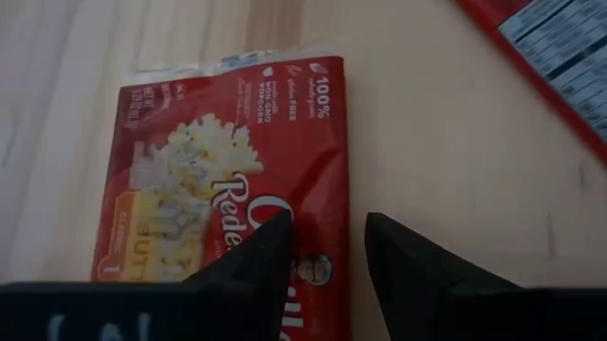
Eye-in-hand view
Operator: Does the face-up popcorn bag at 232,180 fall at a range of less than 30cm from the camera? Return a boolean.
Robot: True
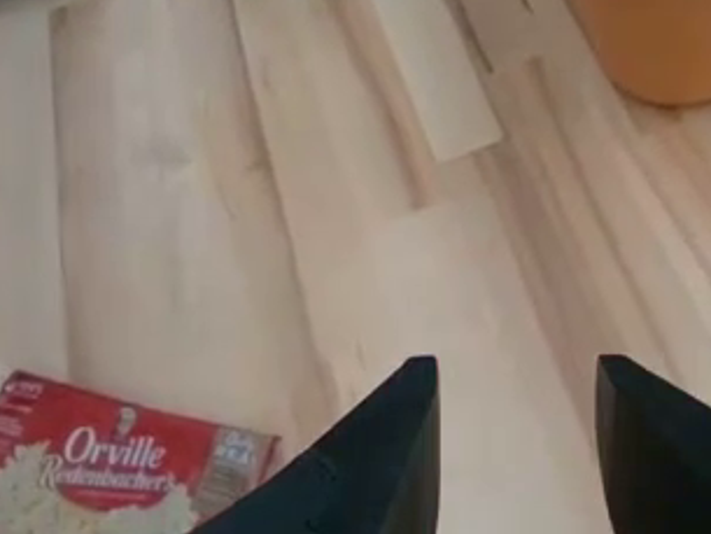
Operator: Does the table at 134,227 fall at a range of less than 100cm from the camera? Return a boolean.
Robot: True
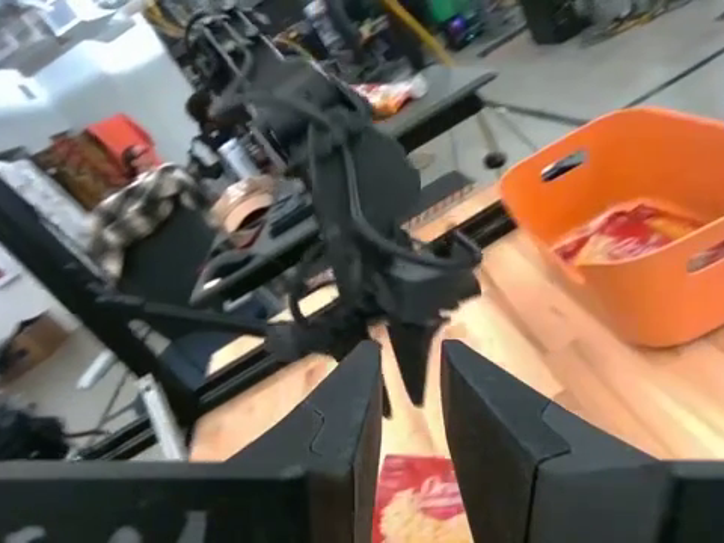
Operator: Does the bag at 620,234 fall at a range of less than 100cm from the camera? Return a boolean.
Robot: True
